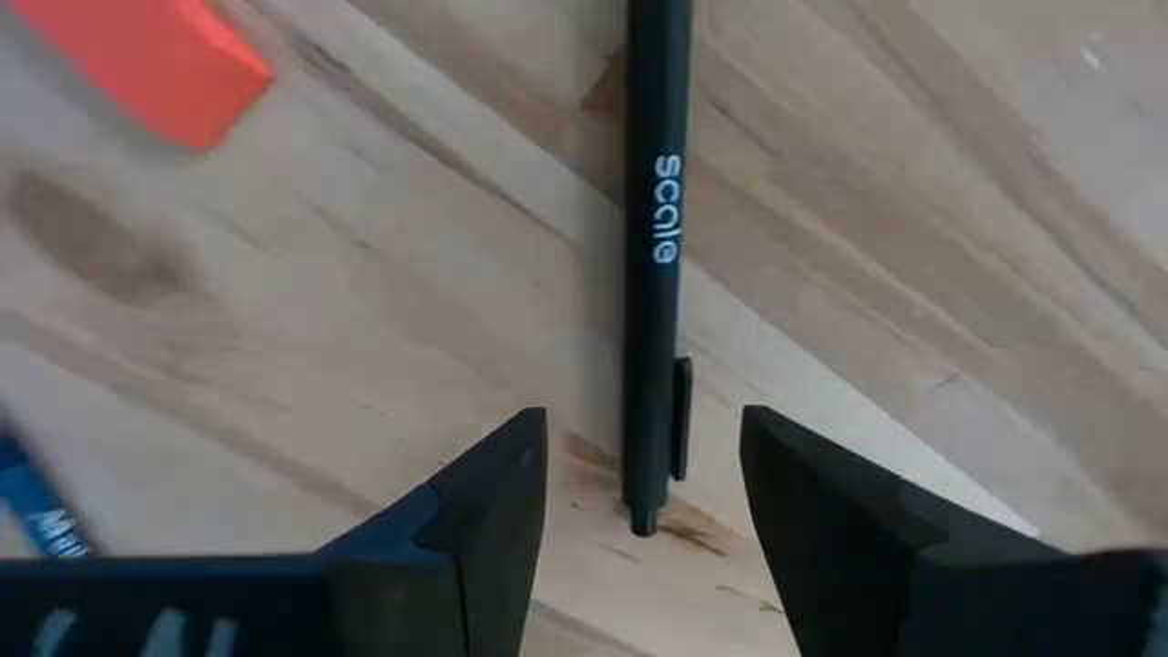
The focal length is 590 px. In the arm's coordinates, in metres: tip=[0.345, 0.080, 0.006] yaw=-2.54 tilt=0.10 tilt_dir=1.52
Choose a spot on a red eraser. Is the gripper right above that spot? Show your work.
Red eraser: pixel (174, 66)
Going straight down, the gripper lands at: (651, 404)
Error right in the image ≈ -0.082 m
Error up in the image ≈ 0.061 m
Image right, in the arm's axes = (cos(yaw), sin(yaw)) = (cos(-2.54), sin(-2.54)) = (-0.824, -0.566)
Image up, in the arm's axes = (-sin(yaw), cos(yaw)) = (0.566, -0.824)
Move = error right * image right + error up * image up = -0.082 * (-0.824, -0.566) + 0.061 * (0.566, -0.824) = (0.102, -0.004) m
New position = tip + move = (0.345, 0.080) + (0.102, -0.004) = (0.447, 0.076) m
Distance to move = sqrt(0.102^2 + (-0.004)^2) = 0.102 m
Lined up (within 0.02 m)? 0.102 >= 0.02, so no
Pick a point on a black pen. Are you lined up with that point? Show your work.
Black pen: pixel (652, 256)
Going straight down, the gripper lands at: (651, 404)
Error right in the image ≈ -0.001 m
Error up in the image ≈ 0.030 m
Image right, in the arm's axes = (cos(yaw), sin(yaw)) = (cos(-2.54), sin(-2.54)) = (-0.824, -0.566)
Image up, in the arm's axes = (-sin(yaw), cos(yaw)) = (0.566, -0.824)
Move = error right * image right + error up * image up = -0.001 * (-0.824, -0.566) + 0.030 * (0.566, -0.824) = (0.018, -0.024) m
New position = tip + move = (0.345, 0.080) + (0.018, -0.024) = (0.363, 0.056) m
Distance to move = sqrt(0.018^2 + (-0.024)^2) = 0.030 m
Lined up (within 0.02 m)? 0.030 >= 0.02, so no
